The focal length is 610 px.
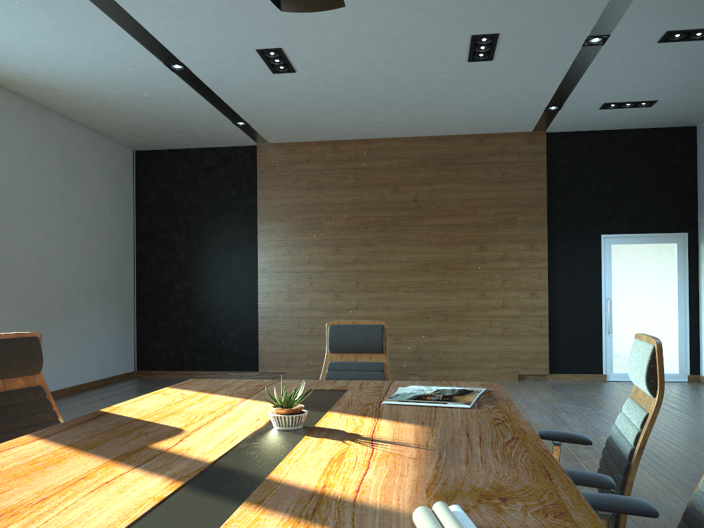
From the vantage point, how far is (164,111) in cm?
794

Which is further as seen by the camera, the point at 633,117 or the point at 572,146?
the point at 572,146

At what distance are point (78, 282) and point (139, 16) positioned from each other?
14.3 feet

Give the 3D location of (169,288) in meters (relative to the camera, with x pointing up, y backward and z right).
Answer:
(0.06, -9.92, -2.97)

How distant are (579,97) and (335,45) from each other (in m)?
3.41

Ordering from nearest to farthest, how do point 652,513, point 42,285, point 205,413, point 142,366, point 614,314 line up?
point 652,513, point 205,413, point 42,285, point 614,314, point 142,366

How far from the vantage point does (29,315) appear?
24.3 feet

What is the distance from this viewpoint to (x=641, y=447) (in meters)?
2.08

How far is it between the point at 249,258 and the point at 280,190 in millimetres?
1176

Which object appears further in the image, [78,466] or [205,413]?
[205,413]

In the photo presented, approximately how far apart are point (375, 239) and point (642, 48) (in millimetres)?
4475

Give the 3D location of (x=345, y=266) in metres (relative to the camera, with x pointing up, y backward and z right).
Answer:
(0.40, -9.43, -0.10)

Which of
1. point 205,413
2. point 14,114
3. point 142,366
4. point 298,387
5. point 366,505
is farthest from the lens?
point 142,366

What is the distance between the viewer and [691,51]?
242 inches

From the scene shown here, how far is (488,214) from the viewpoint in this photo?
30.0 ft

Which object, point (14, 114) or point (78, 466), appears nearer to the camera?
point (78, 466)

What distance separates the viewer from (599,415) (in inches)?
253

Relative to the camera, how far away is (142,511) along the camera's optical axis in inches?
54.0

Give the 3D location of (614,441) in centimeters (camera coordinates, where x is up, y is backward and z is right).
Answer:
(-58, -237, 102)

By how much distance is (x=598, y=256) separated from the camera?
29.6 feet

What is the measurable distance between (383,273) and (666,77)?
14.7 feet

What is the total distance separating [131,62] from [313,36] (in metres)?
2.01

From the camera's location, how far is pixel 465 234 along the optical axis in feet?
30.1
